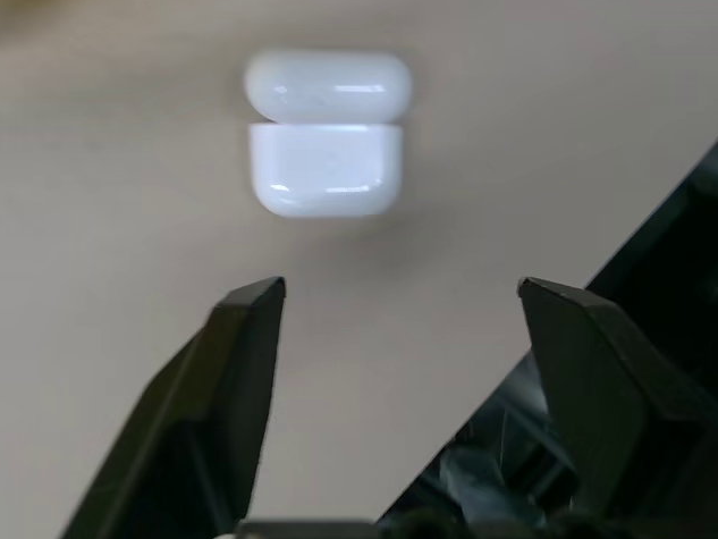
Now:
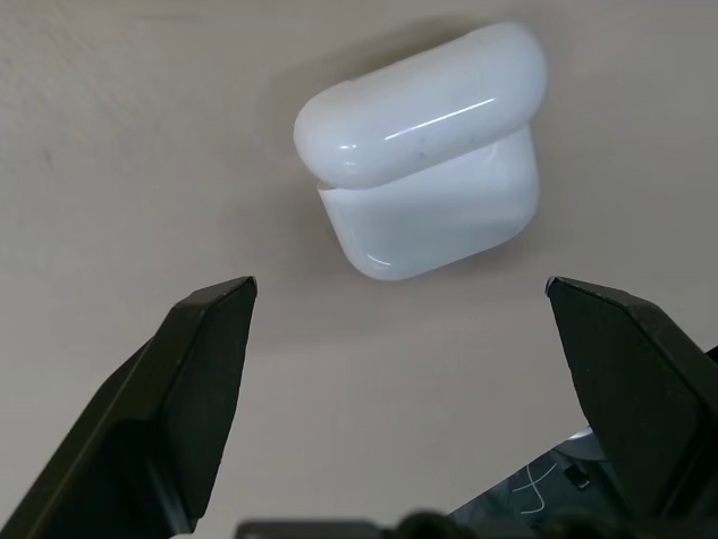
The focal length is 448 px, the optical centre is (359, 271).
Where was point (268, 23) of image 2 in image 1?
[252, 21]
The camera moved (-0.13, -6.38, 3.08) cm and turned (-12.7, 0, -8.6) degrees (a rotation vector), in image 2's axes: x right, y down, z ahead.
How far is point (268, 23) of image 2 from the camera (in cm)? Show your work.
In image 1: (252, 21)
Lens distortion: small
Corrected for the turn = (252, 21) rotated by (12.7, 0, 8.6) degrees = (287, -147)
Parallax in y = -147 - 23 = -170 px
Pixels from centre = -147 - 271 = -418 px
Depth = (focal length * move down - pixels from centre * move ahead) / parallax = (448 * (-6.38) - (-418) * 3.08) / (-170) = (-2858.24 - (-1287.44)) / (-170) = -1570.8 / (-170) = 9.2 cm
